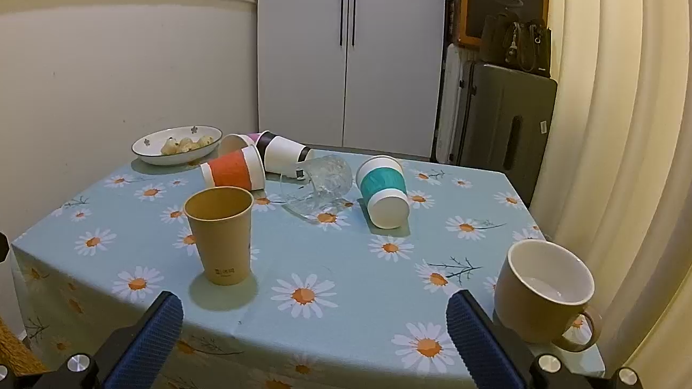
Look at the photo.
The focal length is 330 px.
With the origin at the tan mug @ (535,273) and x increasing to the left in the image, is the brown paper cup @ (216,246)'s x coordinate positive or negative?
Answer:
Positive
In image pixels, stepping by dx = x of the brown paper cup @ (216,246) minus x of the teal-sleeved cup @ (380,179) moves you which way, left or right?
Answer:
Left
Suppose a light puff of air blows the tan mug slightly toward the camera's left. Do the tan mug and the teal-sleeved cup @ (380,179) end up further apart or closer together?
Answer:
Closer together
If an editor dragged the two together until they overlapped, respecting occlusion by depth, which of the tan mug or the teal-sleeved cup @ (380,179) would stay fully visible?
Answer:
The tan mug
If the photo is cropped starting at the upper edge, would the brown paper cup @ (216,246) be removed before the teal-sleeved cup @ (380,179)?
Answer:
No
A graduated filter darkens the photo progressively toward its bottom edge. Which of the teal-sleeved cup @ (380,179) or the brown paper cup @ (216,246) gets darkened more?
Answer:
The brown paper cup
